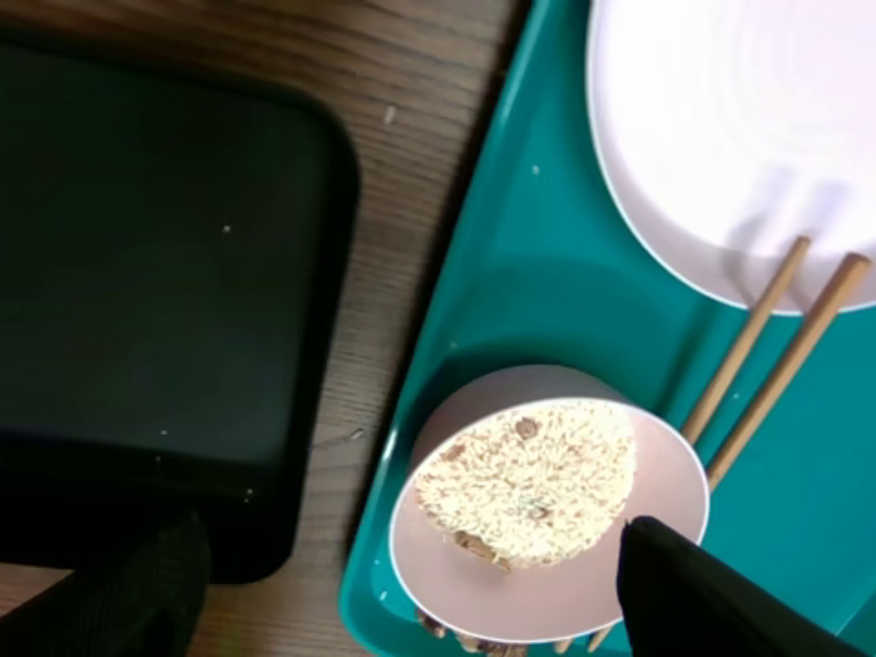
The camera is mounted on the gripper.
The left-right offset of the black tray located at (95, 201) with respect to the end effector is 0.109 m to the left.
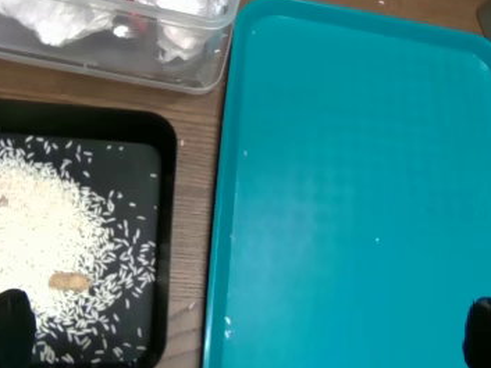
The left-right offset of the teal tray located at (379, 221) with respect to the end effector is 0.110 m to the right.
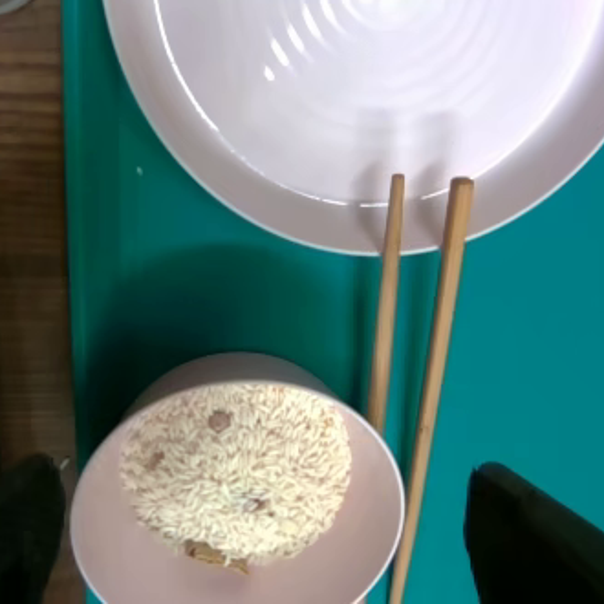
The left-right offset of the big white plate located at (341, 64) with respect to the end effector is 0.026 m to the right.
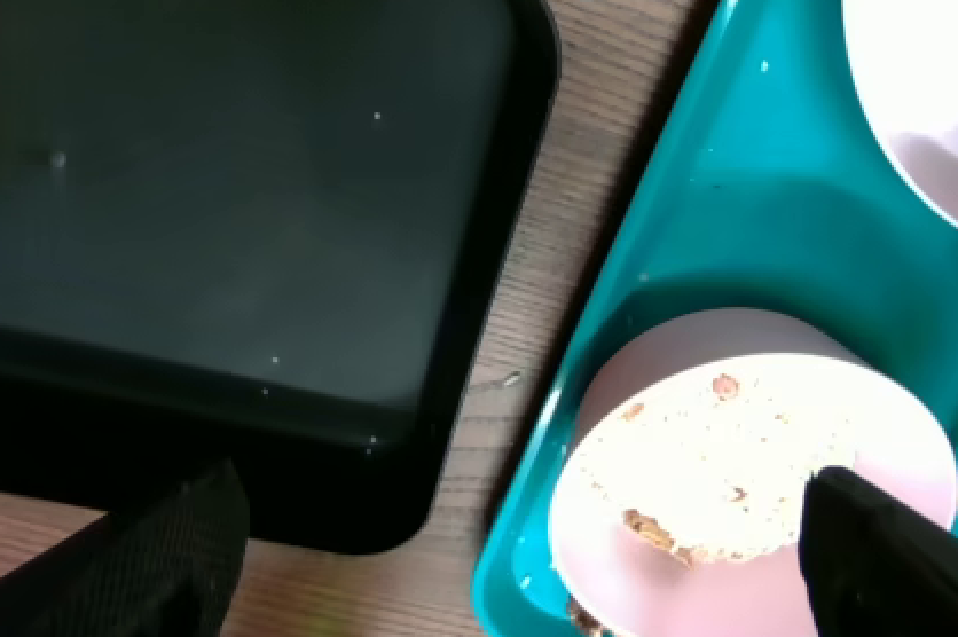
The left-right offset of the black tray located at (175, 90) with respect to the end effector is 0.099 m to the left.
